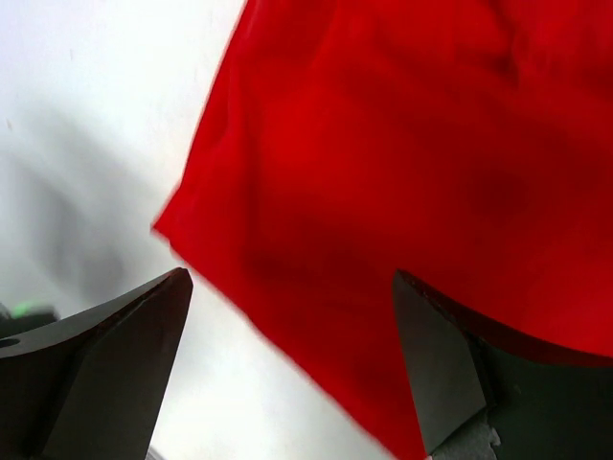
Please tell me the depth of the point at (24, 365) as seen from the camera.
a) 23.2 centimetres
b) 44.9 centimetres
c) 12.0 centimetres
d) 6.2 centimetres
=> d
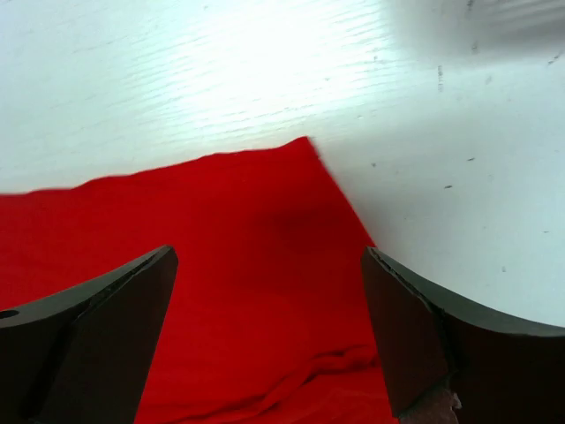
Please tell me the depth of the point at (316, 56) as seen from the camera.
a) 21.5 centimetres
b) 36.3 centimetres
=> a
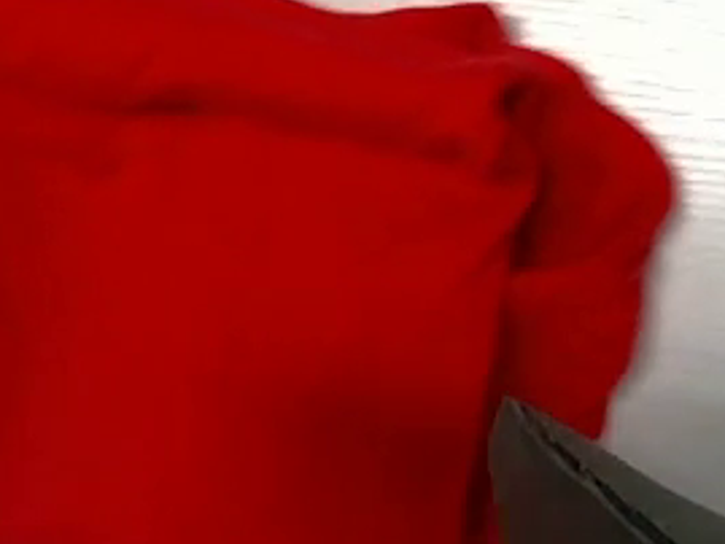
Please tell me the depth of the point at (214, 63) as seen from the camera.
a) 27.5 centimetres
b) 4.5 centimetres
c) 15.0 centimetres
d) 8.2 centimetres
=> a
